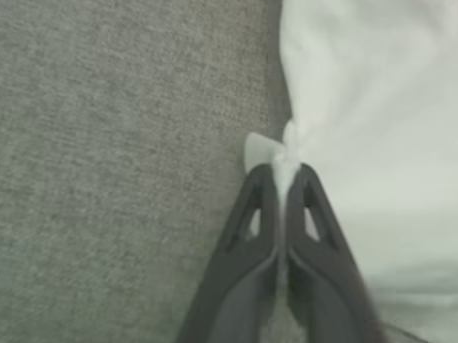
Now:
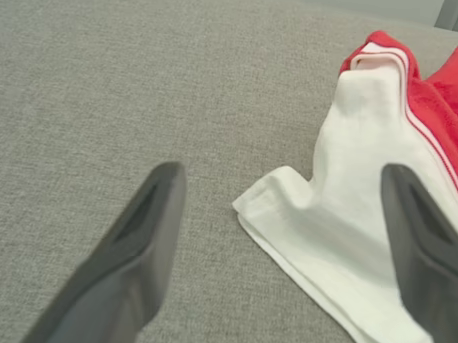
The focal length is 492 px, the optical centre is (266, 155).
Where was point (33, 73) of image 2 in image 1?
out of view
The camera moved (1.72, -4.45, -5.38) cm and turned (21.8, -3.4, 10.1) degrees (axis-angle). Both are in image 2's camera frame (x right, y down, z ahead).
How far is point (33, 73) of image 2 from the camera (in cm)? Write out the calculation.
In image 1: out of view, so can't triangulate
Estimated depth: about 27.9 cm
